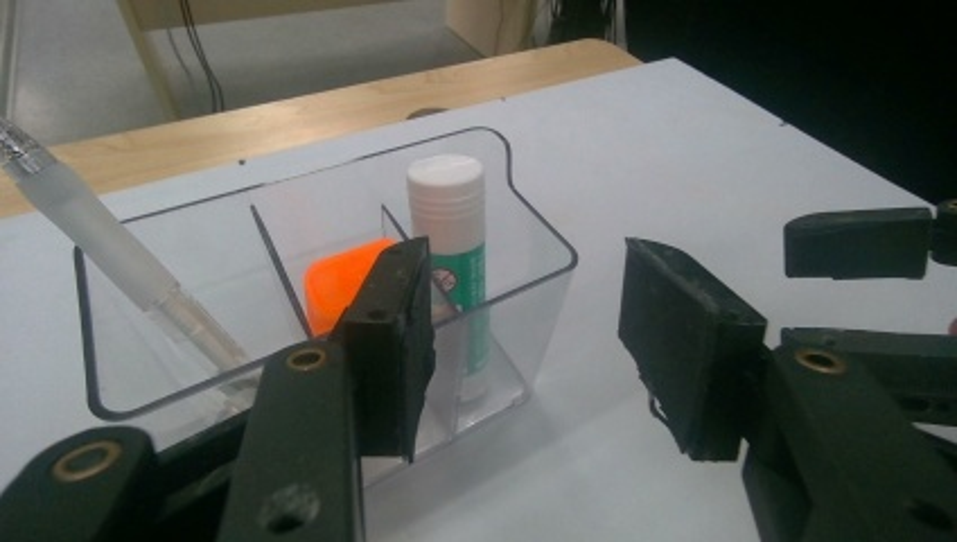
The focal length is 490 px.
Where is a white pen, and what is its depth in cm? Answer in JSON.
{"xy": [50, 186], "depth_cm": 11.3}
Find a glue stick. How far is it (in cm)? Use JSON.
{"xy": [448, 175], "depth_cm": 15.8}
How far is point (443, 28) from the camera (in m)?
2.171
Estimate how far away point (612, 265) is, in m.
0.277
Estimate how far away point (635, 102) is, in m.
0.407
